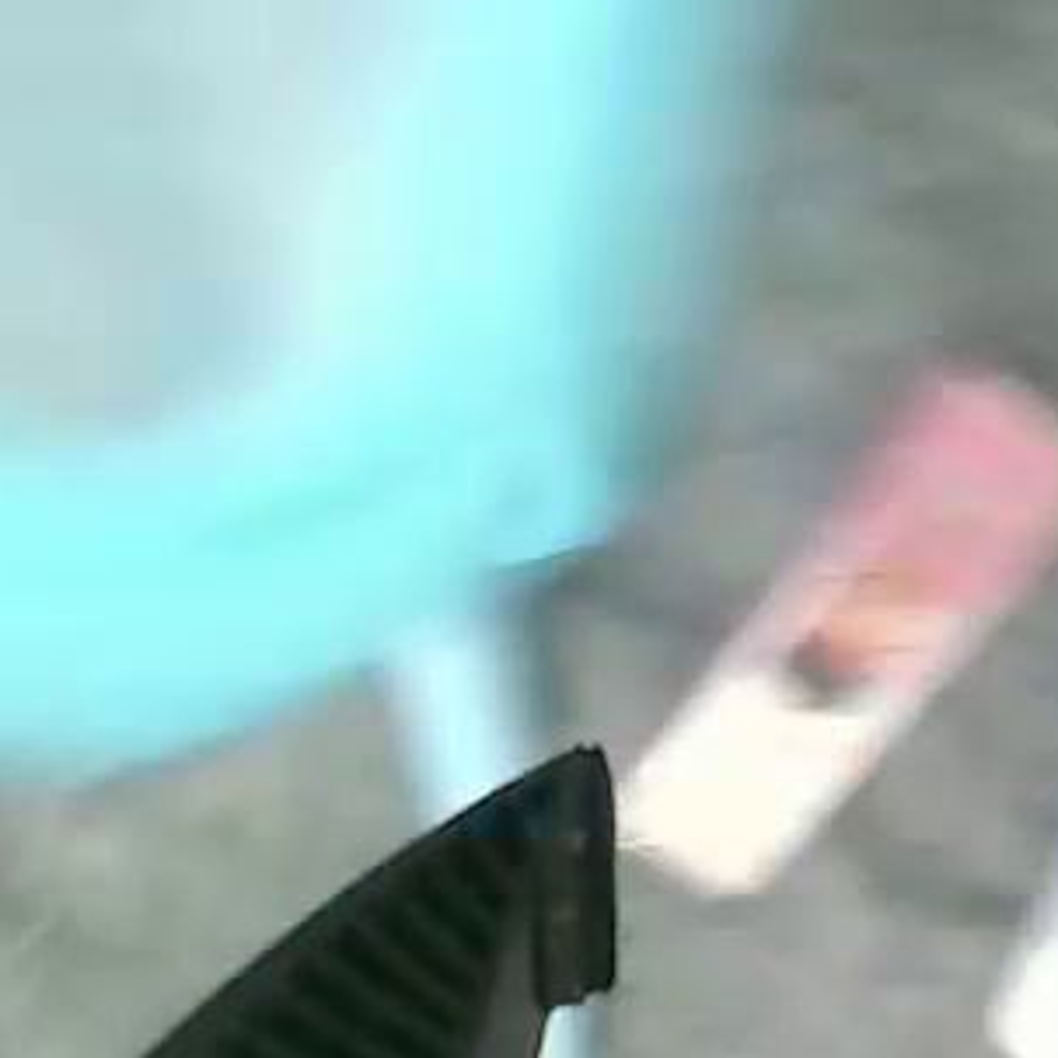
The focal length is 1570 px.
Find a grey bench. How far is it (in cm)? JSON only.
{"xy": [1000, 75], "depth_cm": 14.8}
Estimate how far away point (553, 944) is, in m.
0.118
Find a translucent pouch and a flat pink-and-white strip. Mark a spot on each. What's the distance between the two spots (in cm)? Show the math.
Translucent pouch: pixel (127, 246), depth ≈ 15.4 cm
Flat pink-and-white strip: pixel (878, 609), depth ≈ 15.5 cm
Difference across the image ≈ 8.2 cm
Depth difference = 15.5 − 15.4 = 0.1 cm
Total distance = √(difference across the image² + depth difference²) = √(8.2² + 0.1²) = 8.2 cm
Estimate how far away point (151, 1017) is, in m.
0.184
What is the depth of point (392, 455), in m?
0.160
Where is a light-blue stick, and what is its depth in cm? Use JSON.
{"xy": [476, 738], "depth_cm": 17.1}
